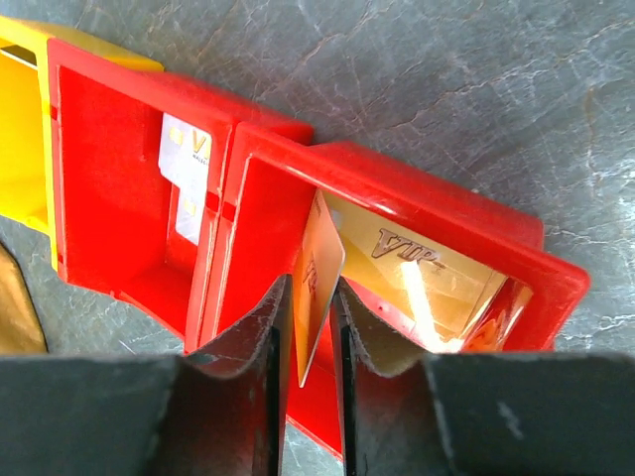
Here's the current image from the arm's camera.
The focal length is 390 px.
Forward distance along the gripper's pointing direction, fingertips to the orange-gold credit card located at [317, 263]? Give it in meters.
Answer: 0.009 m
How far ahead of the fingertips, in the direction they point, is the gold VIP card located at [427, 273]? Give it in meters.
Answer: 0.016 m
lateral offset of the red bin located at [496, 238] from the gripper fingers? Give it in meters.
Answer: 0.052 m to the right
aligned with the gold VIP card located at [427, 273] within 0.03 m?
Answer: nope
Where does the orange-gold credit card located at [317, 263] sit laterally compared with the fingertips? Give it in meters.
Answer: 0.003 m to the right
